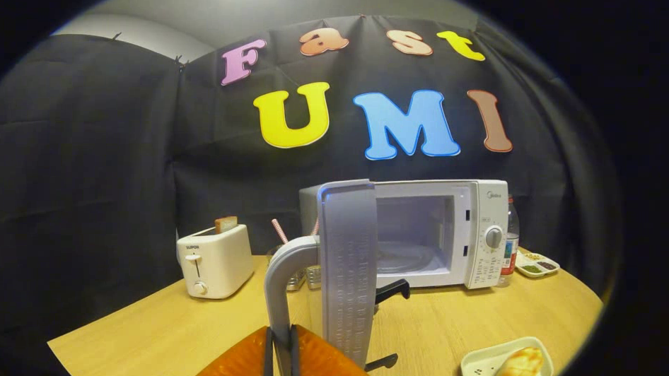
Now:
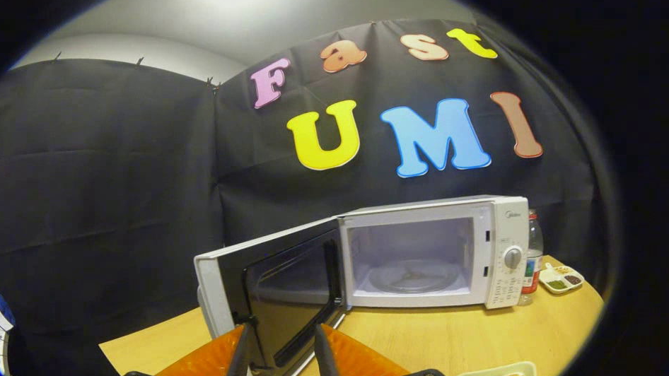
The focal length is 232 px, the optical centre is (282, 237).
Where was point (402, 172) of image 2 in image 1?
[370, 154]
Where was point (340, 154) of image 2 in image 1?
[307, 133]
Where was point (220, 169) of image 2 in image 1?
[176, 145]
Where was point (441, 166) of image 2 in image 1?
[410, 151]
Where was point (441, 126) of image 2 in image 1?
[414, 114]
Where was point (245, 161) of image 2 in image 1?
[203, 137]
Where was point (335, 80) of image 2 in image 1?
[311, 62]
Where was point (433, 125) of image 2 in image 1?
[406, 112]
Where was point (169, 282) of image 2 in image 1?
[120, 265]
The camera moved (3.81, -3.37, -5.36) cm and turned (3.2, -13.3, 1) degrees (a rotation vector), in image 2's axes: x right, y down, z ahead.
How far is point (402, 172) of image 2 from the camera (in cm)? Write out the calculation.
Same point in image 1: (370, 154)
Lens distortion: too large to triangulate
Depth ≈ 66.6 cm
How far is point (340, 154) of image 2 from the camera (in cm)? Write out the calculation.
Same point in image 1: (307, 133)
Lens distortion: too large to triangulate
Depth ≈ 77.8 cm
